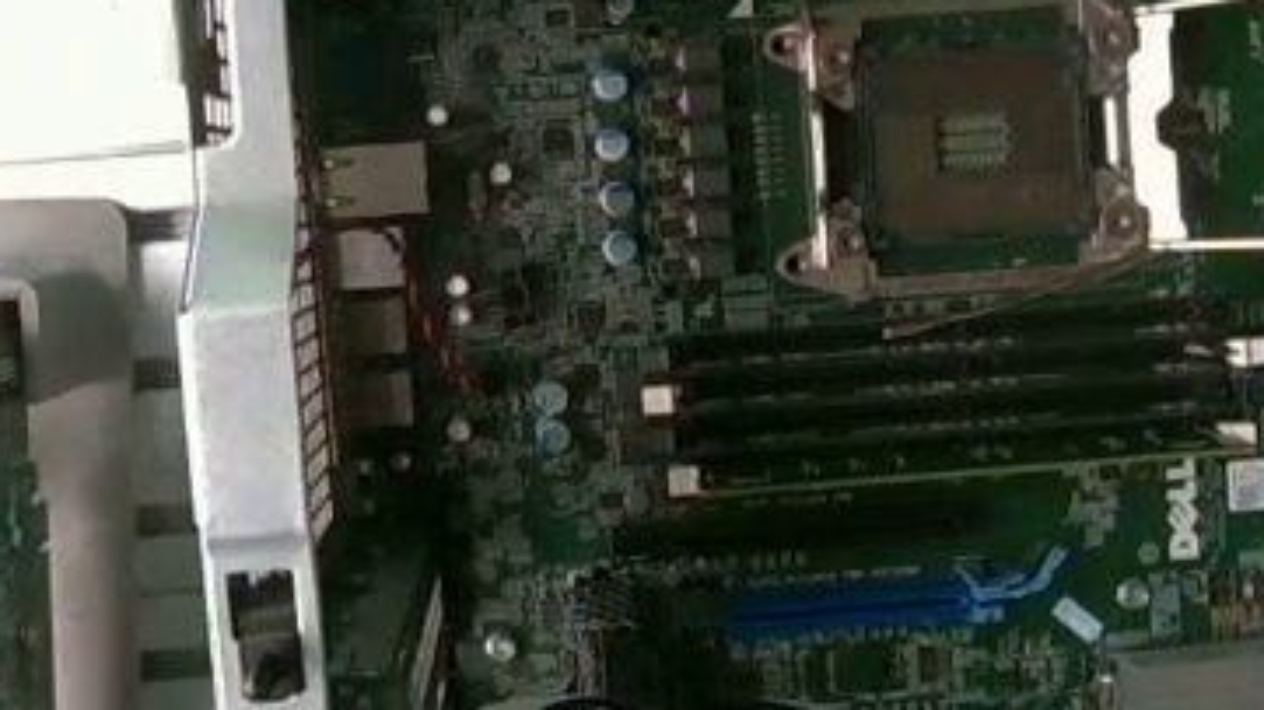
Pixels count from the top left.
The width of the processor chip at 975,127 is 5 cm.
